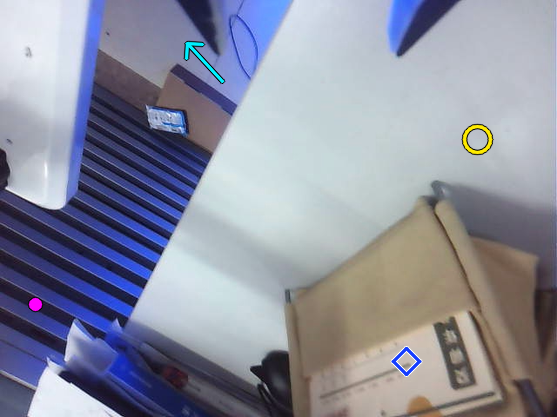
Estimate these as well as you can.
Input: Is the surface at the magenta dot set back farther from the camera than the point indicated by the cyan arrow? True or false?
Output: false
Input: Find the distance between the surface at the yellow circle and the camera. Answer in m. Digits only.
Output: 0.242
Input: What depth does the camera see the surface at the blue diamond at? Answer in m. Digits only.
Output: 0.258
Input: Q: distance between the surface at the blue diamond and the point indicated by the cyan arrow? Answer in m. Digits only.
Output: 1.004
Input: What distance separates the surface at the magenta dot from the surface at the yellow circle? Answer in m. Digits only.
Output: 0.823
